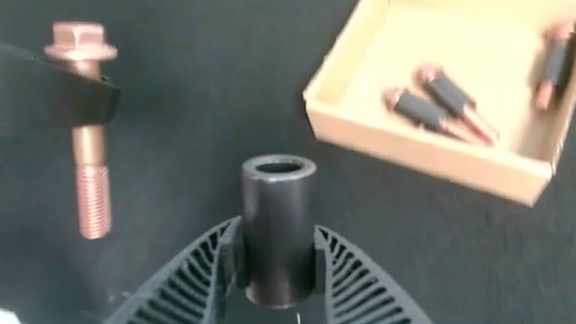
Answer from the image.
[request] What would you say the width of the black sleeve near (277, 211) is? A rough figure will do.
[reply] About 19 millimeters
[request] Whats the length of the black sleeve near (277, 211)
A rough figure will do.
[reply] About 42 millimeters
[request] I want to know how far the black sleeve near (277, 211) is from the camera. A rough figure will do.
[reply] About 113 millimeters
